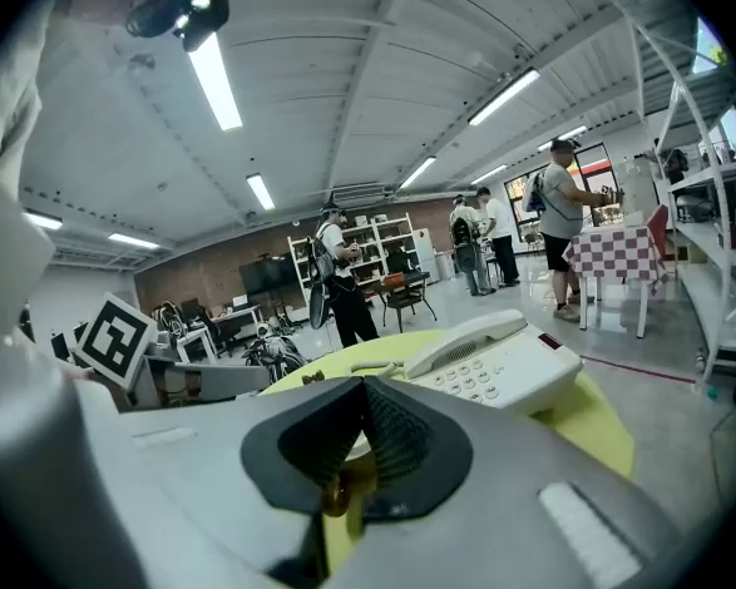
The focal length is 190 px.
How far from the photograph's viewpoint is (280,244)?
3700 millimetres

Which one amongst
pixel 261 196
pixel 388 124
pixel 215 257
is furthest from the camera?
pixel 215 257

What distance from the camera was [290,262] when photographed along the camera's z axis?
372.6 centimetres

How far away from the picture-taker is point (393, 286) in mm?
2131

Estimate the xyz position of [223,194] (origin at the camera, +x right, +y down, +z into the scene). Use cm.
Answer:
(-238.0, -162.2, 241.8)

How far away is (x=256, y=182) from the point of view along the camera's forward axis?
2.00m

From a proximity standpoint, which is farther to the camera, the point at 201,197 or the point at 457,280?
the point at 457,280

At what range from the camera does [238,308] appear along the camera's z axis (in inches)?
136.68

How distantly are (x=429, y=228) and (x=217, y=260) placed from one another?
490.8 centimetres

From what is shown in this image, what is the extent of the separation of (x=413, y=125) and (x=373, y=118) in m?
0.67

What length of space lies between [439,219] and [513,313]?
4.77 m

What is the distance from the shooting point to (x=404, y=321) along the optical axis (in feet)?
8.35

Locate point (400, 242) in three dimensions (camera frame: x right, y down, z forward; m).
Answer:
(0.756, -1.198, 4.232)

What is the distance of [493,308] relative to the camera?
6.686ft

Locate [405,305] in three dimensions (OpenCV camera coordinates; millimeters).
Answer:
(450, 129, 2239)

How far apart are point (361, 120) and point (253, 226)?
299.5cm

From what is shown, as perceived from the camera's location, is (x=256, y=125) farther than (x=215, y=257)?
No

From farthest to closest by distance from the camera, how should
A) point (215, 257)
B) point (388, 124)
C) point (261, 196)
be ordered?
point (215, 257) → point (261, 196) → point (388, 124)

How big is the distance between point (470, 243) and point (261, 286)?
389.7cm

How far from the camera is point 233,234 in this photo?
3426 millimetres

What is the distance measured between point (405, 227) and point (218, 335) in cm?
464.1

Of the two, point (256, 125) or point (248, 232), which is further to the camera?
point (248, 232)

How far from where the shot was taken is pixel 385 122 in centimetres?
193.5
